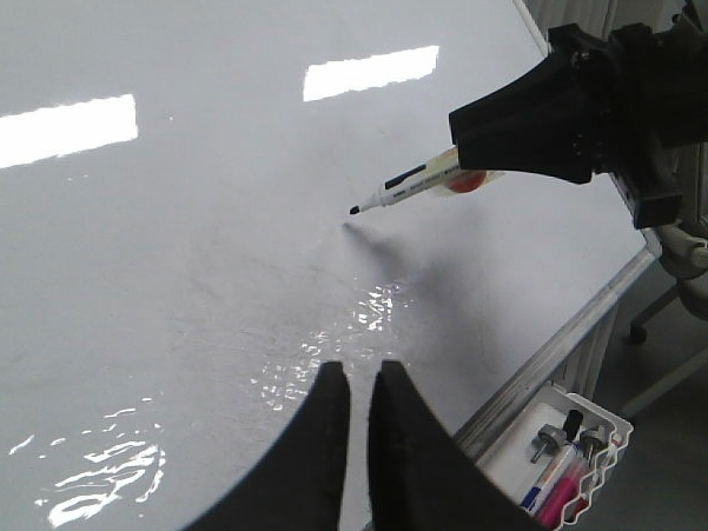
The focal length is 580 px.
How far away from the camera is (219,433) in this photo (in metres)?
0.29

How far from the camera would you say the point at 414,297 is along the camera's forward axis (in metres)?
0.41

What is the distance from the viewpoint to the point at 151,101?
32.6cm

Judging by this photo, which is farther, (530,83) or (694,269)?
(694,269)

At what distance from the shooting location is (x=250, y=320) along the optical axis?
322mm

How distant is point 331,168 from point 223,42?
0.348 ft

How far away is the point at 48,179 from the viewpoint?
11.02 inches

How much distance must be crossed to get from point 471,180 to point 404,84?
16.2cm

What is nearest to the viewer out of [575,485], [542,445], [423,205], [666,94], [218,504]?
[218,504]

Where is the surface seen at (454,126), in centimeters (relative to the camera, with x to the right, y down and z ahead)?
(5.9, -8.2, 33.7)

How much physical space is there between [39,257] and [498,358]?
0.31 meters

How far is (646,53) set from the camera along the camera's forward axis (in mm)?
292

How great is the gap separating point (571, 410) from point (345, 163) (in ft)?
1.32

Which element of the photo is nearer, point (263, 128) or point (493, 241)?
point (263, 128)

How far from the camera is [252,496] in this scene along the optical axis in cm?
7.1

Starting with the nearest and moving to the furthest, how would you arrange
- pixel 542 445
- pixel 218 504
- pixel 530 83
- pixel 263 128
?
pixel 218 504 < pixel 530 83 < pixel 263 128 < pixel 542 445

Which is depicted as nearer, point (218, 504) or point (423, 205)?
point (218, 504)

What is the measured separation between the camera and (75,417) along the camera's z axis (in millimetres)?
257

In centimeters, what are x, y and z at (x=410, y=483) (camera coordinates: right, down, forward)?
(0.7, 2.8, 7.5)

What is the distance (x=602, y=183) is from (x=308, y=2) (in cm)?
38.8

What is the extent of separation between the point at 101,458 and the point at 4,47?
202mm

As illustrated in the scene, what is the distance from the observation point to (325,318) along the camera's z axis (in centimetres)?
35.4

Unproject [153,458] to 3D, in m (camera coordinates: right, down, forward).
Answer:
(-0.090, 0.087, 0.271)
